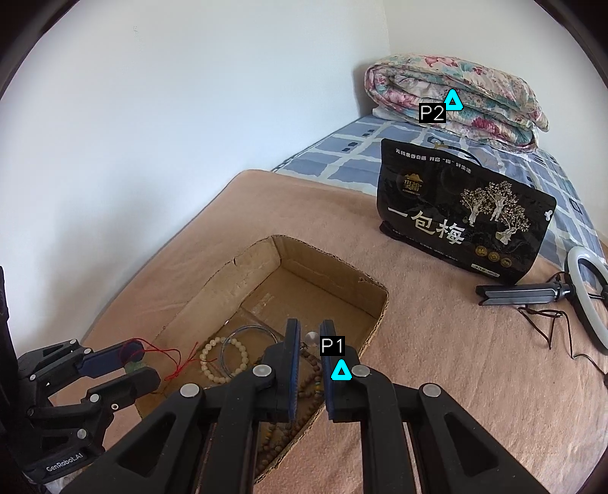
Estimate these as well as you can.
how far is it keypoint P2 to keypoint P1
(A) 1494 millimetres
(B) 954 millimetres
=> B
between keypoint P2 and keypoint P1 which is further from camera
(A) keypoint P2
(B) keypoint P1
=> A
